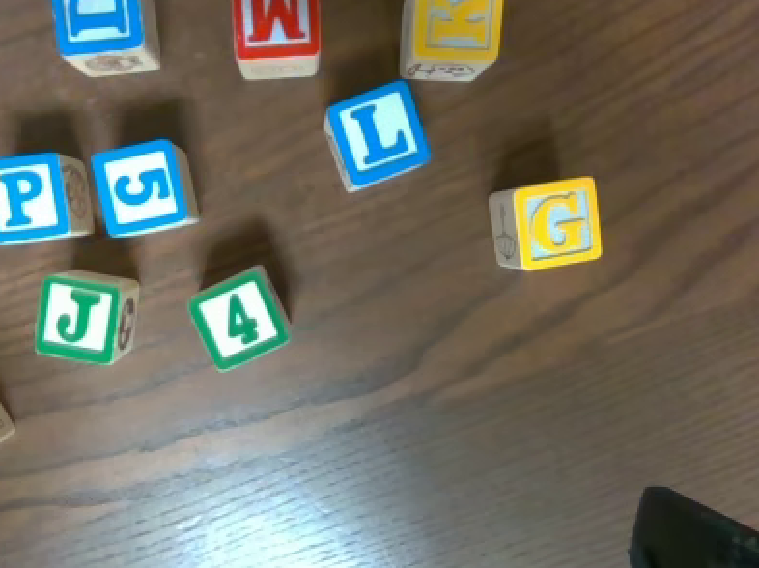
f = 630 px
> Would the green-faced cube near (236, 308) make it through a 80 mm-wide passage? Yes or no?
Yes.
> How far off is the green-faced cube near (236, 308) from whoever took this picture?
233 mm.
